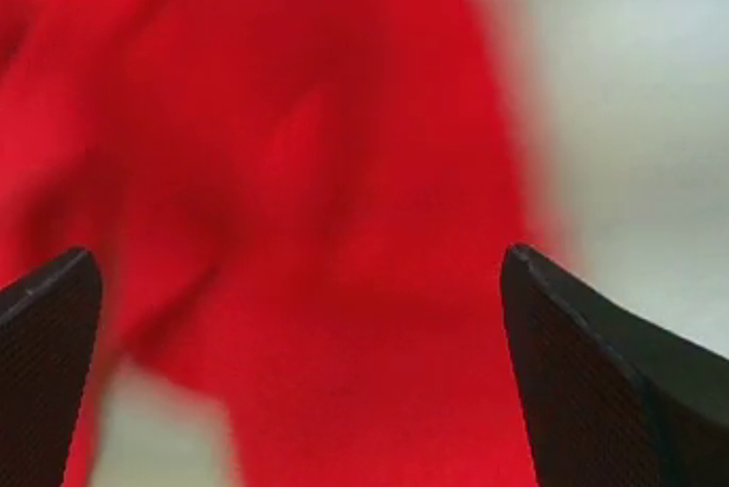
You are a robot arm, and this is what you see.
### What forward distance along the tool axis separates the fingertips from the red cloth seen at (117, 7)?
approximately 14.0 cm

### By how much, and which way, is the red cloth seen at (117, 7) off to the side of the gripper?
6.4 cm to the left

